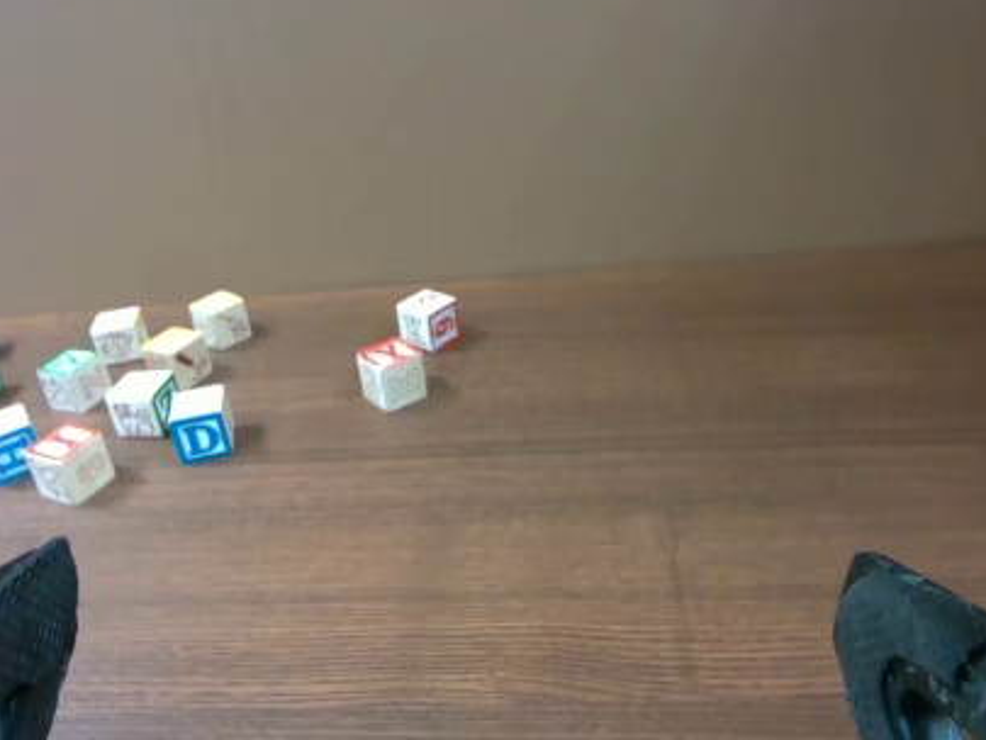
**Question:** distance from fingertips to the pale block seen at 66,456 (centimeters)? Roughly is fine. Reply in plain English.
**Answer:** The separation between the fingertips and the pale block seen at 66,456 measures 38 centimeters.

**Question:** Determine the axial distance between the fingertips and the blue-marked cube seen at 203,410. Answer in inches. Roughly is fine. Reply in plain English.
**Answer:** Along the tool axis, the blue-marked cube seen at 203,410 sits beyond the tool tip by 12 inches.

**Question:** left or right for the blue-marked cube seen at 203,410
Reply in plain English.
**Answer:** Relative to the gripper, the blue-marked cube seen at 203,410 is on the left.

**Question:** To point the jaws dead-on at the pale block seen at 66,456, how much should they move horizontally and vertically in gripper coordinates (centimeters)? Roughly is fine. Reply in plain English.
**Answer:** To line the gripper up with the pale block seen at 66,456 in its own frame, it should move 21 centimeters left and 18 centimeters down.

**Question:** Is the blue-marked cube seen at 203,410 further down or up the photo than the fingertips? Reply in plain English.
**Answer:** The blue-marked cube seen at 203,410 is further up in the photo.

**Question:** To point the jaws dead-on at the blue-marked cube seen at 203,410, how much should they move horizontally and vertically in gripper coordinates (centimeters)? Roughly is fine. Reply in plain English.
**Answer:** To line the gripper up with the blue-marked cube seen at 203,410 in its own frame, it should move 14 centimeters left and 17 centimeters down.

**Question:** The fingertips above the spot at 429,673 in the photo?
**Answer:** Yes.

